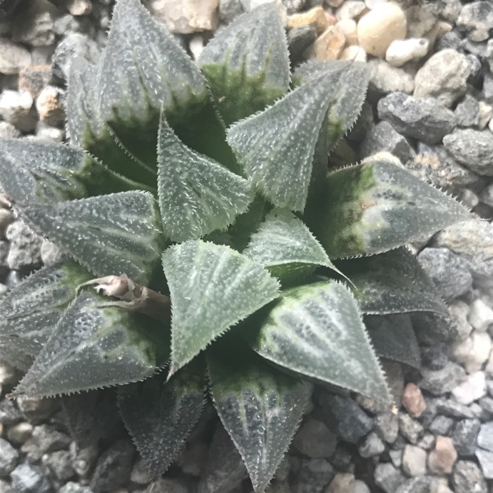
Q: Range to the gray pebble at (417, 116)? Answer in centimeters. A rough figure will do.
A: 14 centimeters
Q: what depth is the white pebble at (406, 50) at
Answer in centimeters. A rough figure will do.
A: 14 centimeters
